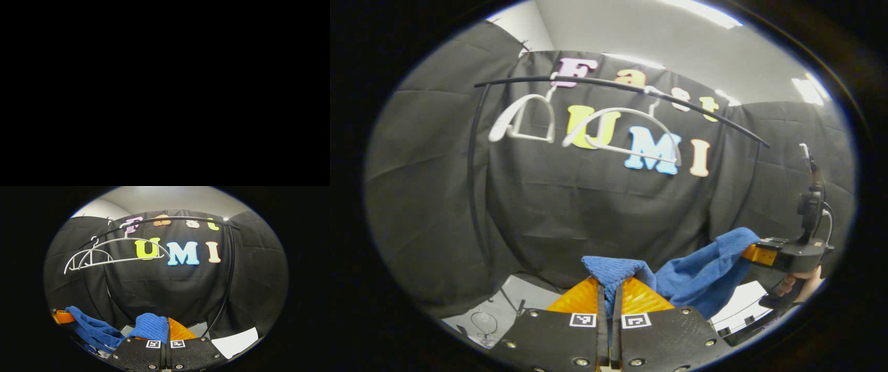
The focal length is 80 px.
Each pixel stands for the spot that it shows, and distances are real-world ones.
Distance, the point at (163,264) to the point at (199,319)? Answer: about 91.2 cm
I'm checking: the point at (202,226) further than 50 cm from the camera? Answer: yes
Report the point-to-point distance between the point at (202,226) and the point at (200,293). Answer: about 91.5 cm
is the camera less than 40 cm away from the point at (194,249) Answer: no
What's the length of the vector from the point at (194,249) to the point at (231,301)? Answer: about 79.1 cm
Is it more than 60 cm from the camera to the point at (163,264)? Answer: yes
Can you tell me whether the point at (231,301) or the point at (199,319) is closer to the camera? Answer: the point at (231,301)
